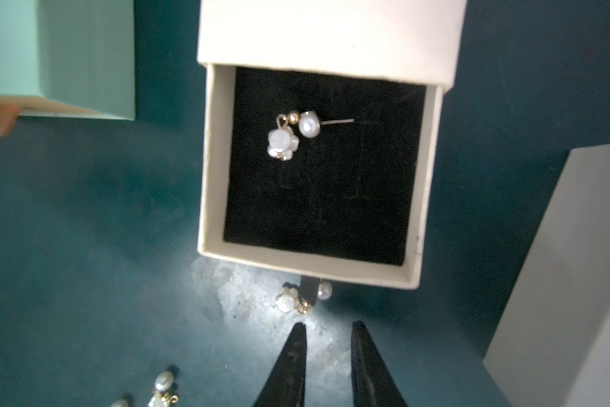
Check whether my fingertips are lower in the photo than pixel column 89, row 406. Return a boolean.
false
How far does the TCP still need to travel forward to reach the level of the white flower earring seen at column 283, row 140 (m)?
0.028 m
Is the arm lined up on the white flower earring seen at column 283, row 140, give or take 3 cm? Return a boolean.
false
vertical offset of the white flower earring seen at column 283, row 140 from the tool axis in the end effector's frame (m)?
up: 0.068 m
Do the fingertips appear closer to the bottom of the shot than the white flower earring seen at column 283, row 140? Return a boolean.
true
